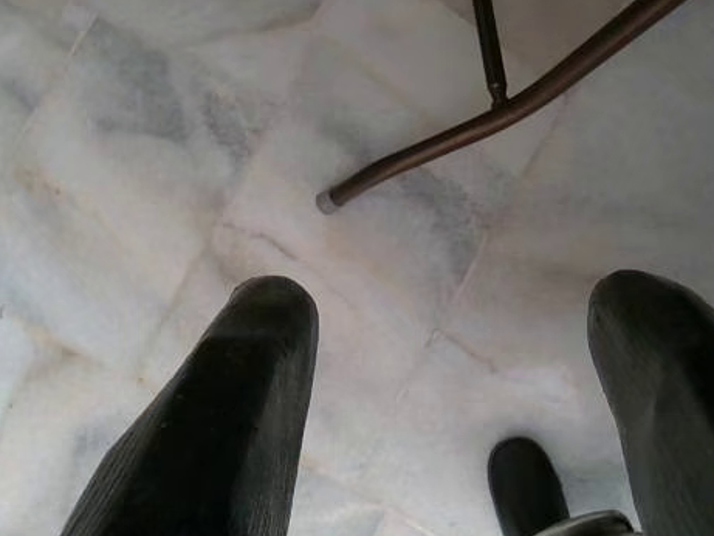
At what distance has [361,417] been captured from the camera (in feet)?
2.223

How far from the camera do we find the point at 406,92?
73.5 cm

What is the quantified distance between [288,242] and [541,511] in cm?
38.8

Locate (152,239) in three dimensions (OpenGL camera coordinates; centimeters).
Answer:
(-23.4, 3.3, -75.4)

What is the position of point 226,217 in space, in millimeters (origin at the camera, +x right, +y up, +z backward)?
(-147, 57, -744)

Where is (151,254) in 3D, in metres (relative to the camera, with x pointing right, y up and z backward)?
(-0.235, 0.015, -0.751)

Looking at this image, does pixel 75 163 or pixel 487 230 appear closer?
pixel 487 230

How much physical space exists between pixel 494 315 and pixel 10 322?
0.556 m

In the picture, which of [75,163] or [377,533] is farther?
[75,163]

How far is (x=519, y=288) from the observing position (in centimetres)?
67.4

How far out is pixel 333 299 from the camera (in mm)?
706

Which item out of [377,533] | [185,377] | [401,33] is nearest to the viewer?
[185,377]

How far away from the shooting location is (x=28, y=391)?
2.455 feet

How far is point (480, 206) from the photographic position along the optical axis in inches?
27.42

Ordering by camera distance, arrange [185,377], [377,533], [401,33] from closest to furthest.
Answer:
[185,377] → [377,533] → [401,33]

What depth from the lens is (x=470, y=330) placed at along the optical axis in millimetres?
675

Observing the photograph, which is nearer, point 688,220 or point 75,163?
point 688,220

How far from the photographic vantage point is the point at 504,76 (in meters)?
0.566

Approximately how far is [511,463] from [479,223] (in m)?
0.257

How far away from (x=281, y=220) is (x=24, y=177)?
32.4 cm

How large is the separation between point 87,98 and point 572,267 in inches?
24.05

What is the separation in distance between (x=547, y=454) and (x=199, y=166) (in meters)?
0.508

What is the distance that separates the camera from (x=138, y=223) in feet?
2.496
